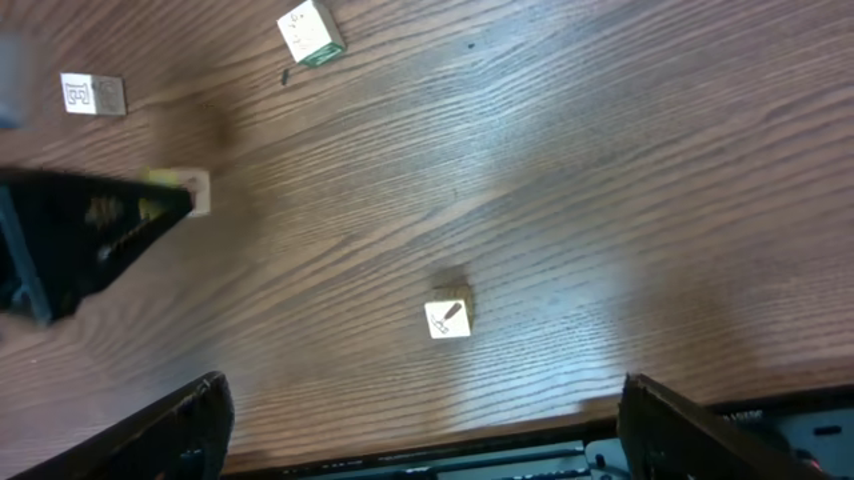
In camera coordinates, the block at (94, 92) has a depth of 0.342 m.
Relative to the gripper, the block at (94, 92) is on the left.
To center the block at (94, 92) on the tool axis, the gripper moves 0.265 m left and 0.035 m up.
